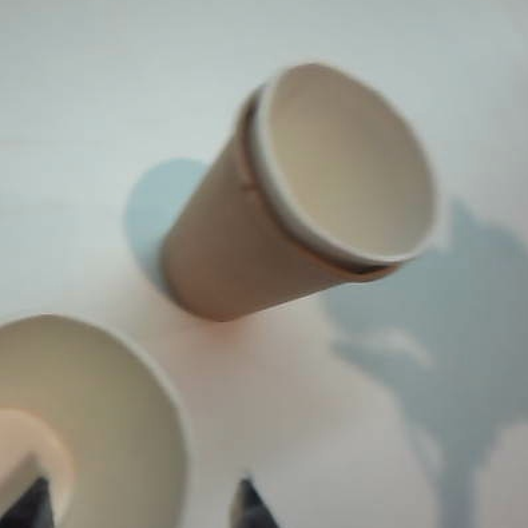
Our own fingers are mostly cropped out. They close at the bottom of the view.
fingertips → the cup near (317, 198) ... 0.182 m
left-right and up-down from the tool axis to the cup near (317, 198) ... right by 0.056 m, down by 0.022 m
